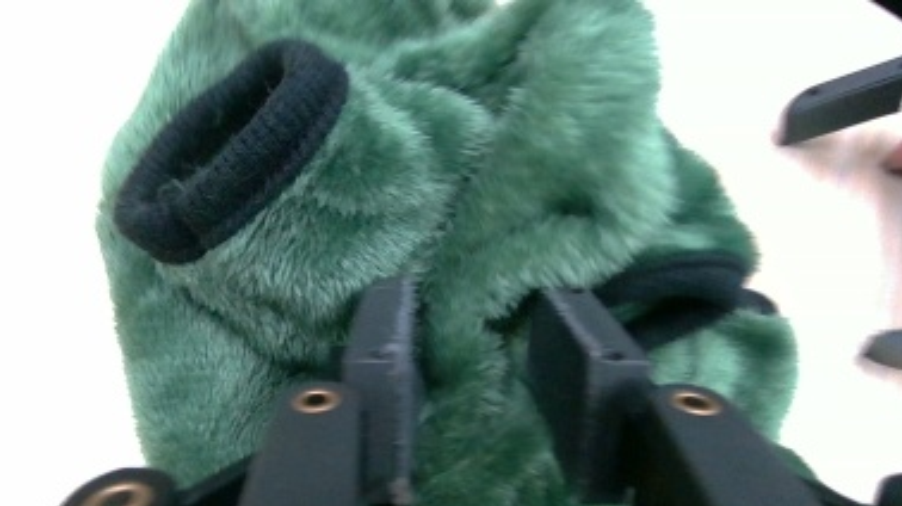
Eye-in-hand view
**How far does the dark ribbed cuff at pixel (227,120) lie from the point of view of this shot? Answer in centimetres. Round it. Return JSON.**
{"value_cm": 9}

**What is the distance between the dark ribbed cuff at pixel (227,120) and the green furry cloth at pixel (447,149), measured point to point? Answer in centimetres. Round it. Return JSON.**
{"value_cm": 4}

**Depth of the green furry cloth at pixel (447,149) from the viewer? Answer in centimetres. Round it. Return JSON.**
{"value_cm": 10}

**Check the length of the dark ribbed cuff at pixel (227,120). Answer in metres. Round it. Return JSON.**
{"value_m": 0.04}

